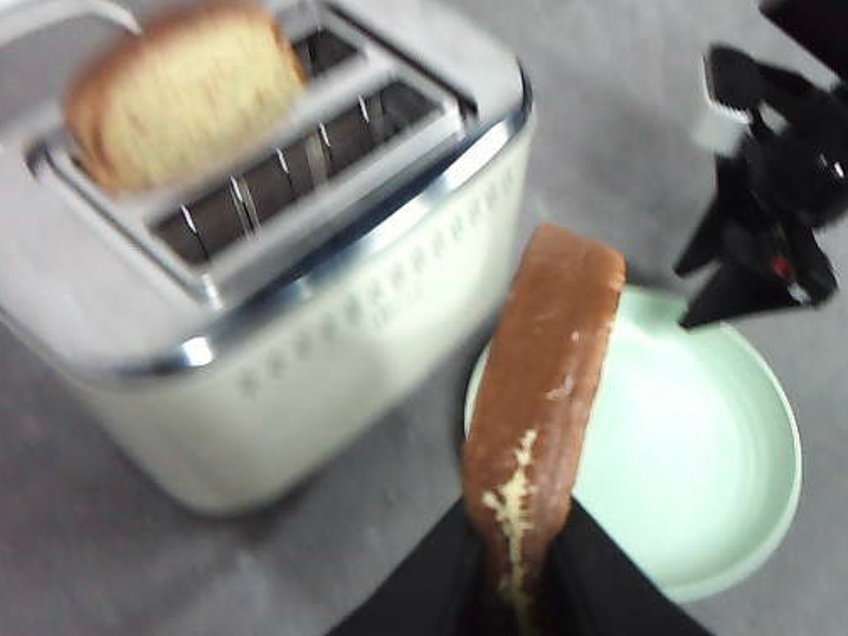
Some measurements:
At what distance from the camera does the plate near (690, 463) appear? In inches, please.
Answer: 18.5 inches.
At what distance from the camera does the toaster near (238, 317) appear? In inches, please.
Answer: 11.4 inches.
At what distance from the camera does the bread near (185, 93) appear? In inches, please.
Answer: 12.9 inches.
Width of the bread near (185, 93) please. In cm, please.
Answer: 5.8 centimeters.
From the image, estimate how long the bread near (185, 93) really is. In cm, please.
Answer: 10.1 centimeters.
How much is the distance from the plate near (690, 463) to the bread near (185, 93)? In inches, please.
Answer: 13.4 inches.
